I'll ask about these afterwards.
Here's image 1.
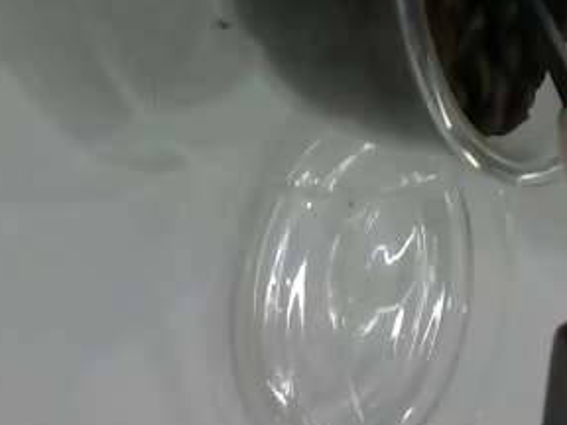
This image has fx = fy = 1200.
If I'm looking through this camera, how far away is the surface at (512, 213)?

~37.6 cm

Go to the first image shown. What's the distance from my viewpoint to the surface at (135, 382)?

~25.6 cm

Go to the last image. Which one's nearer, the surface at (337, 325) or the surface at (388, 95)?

the surface at (388, 95)

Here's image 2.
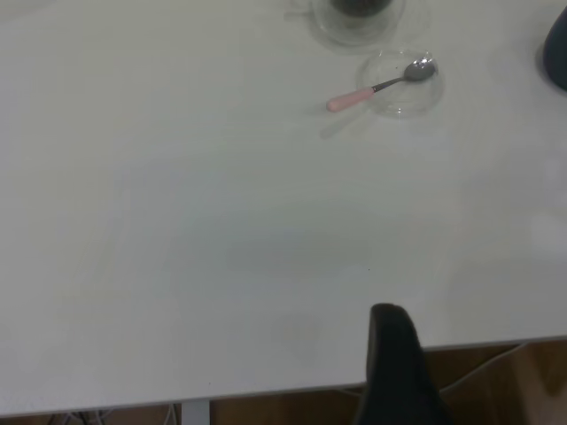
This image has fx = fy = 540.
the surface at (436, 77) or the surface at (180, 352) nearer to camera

the surface at (180, 352)

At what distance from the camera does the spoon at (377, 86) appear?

~57.6 cm

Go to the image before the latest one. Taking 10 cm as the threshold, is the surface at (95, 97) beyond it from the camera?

yes

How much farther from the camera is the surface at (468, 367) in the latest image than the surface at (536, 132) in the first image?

110.9 cm

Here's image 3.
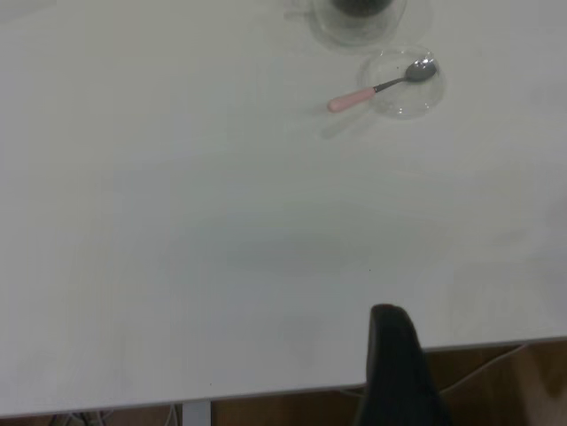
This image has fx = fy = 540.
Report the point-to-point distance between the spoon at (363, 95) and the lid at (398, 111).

~4.0 cm

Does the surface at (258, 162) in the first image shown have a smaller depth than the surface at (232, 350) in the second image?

yes

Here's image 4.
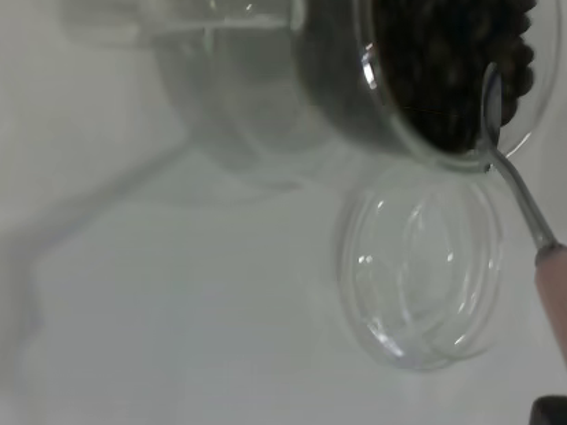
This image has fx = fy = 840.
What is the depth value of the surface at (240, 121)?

~29.2 cm

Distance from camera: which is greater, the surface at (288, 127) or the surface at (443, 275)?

the surface at (443, 275)

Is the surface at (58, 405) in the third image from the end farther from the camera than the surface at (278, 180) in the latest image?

yes

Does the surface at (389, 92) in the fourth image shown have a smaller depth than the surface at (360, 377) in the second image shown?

yes

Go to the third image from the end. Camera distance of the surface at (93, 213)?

~52.6 cm

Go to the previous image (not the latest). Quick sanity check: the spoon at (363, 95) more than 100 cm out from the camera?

no

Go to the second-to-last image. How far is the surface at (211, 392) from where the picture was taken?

~45.4 cm

